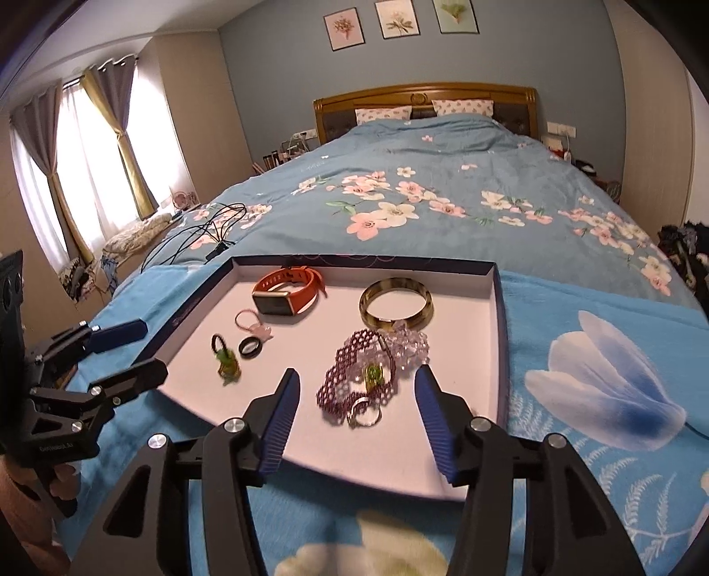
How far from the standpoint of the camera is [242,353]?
221 mm

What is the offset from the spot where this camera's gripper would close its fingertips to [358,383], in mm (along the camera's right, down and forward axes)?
(0, 16, 54)

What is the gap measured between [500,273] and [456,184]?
2.025ft

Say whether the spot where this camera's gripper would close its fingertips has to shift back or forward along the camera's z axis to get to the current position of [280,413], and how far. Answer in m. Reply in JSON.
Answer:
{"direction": "back", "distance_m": 0.039}

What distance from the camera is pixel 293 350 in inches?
8.58

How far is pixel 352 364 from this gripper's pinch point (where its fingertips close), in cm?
5.8

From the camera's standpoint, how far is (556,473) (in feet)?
0.16

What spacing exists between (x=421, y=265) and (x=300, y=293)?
112mm

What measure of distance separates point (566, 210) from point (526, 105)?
1524mm

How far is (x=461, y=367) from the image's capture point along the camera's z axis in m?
0.18

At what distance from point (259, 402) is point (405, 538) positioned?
10.5 centimetres

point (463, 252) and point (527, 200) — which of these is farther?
point (527, 200)

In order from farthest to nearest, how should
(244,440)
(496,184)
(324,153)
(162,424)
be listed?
1. (324,153)
2. (496,184)
3. (162,424)
4. (244,440)

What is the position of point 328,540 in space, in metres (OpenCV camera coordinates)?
(-0.015, 0.126, 0.106)

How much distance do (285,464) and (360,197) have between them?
1.799ft

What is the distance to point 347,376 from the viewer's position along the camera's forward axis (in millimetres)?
183

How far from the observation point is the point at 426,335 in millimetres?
195

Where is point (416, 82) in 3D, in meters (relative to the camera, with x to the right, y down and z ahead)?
(0.467, -1.727, 1.523)

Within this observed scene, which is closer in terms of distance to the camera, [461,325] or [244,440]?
[244,440]

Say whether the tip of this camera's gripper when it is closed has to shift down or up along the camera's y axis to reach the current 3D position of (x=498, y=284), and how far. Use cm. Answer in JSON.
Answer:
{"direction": "up", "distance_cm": 5.4}

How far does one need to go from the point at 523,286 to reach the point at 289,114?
2.69 meters

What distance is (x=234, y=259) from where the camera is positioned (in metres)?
0.32

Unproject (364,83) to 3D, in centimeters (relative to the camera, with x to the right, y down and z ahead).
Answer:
(6.9, -181.4, 166.6)

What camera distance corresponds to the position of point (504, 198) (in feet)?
2.06

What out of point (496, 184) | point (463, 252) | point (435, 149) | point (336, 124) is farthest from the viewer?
point (336, 124)

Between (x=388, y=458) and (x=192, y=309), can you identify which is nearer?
(x=388, y=458)

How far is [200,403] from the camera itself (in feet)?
0.62
